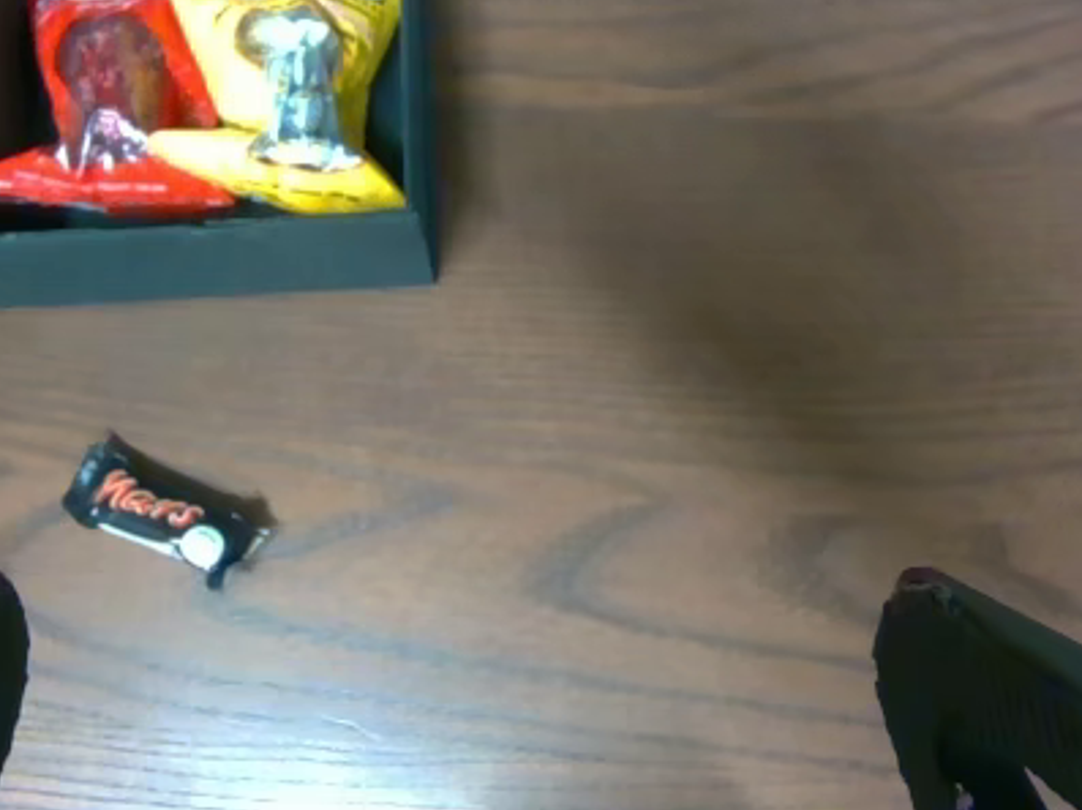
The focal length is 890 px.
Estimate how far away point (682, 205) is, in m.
0.396
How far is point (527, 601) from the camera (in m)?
0.351
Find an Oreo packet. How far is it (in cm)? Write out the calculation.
Position in the image: (134, 500)
Edge pixels: (80, 470), (249, 553)
Span in the image = sqrt((249 - 80)^2 + (553 - 470)^2) = 188 px
True span ≈ 8.1 cm
Distance = focal length * true span / span in the image = 890 * 8.1 / 188 = 38.3 cm
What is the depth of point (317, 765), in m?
0.339
